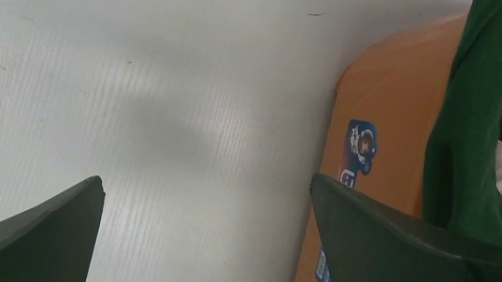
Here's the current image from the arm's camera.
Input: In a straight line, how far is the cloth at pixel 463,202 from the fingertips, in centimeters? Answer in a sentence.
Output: The gap between the jaw tips and the cloth at pixel 463,202 is about 9.7 centimeters.
